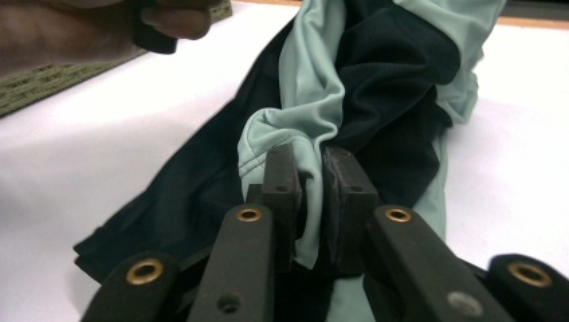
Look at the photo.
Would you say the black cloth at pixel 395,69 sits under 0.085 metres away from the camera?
no

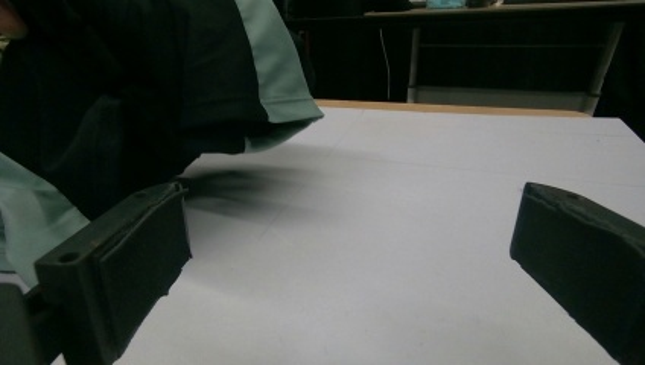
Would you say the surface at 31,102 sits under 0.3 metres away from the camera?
yes

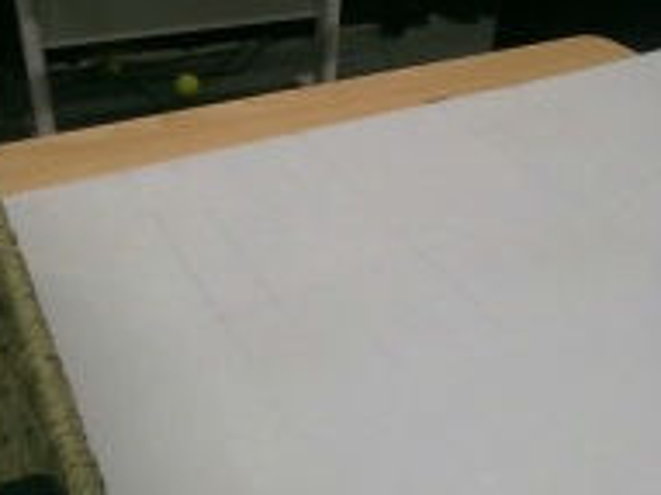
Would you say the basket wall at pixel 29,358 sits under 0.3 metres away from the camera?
yes

